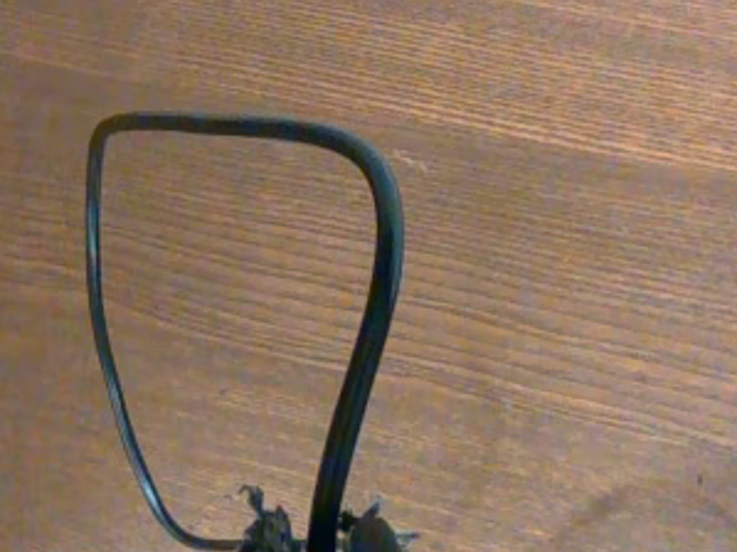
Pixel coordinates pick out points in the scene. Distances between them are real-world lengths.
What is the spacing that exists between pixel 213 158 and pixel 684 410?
214mm

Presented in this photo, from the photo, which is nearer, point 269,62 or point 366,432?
point 366,432

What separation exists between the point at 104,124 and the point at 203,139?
48 millimetres

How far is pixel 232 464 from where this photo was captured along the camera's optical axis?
0.324 meters

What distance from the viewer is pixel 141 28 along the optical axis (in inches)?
14.08

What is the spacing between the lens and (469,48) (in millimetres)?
333

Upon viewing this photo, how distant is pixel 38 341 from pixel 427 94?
0.651 feet

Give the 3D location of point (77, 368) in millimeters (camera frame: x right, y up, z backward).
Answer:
(-126, -40, -340)

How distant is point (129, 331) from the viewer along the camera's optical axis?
0.339 metres

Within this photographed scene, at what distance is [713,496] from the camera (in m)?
0.297

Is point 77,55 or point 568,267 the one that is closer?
point 568,267

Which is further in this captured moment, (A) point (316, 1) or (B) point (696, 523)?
(A) point (316, 1)

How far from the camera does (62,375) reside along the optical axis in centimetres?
34.0

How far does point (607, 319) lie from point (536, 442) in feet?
0.179

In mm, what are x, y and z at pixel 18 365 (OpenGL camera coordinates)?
(-154, -39, -344)

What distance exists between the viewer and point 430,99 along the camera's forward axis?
333mm

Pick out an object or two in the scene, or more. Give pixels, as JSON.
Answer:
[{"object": "cable", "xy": [388, 257]}]

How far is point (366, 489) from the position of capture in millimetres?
315
